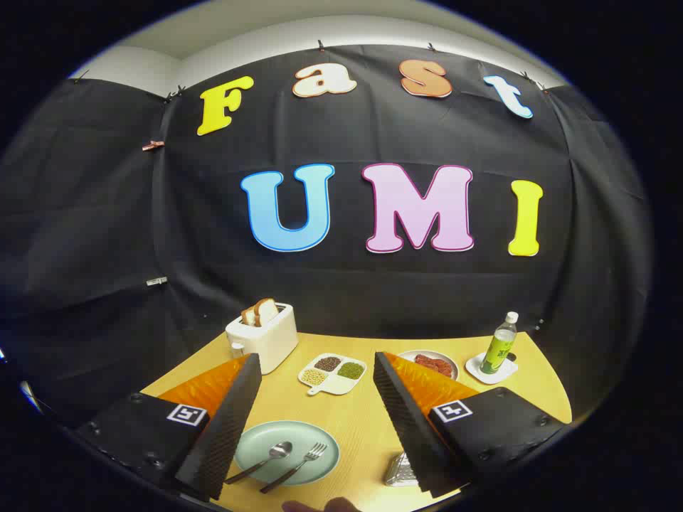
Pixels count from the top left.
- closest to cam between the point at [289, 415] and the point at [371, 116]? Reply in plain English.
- The point at [289, 415].
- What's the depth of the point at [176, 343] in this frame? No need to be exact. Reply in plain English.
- Looks like 32 in.
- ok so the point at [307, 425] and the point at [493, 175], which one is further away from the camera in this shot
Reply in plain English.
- It would be the point at [493, 175].
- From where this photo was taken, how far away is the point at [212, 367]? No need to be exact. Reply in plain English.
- Close to 21 in.
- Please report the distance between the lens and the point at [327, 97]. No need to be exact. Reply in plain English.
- Maybe 24 in.
